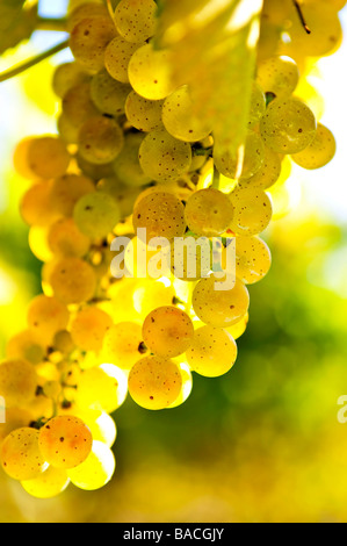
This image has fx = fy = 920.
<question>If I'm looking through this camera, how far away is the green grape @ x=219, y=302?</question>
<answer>Roughly 9.0 in</answer>
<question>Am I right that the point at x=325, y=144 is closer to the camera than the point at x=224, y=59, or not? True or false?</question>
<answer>False</answer>
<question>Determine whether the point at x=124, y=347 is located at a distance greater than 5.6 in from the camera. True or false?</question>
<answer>True</answer>
